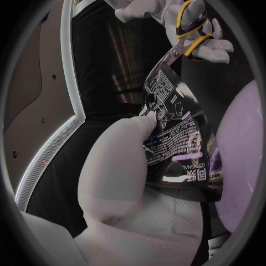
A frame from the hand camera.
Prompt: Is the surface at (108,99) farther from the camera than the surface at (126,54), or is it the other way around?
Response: The surface at (108,99).

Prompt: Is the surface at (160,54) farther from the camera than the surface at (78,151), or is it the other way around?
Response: The surface at (78,151).

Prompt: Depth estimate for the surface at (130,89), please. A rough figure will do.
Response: 110 cm.

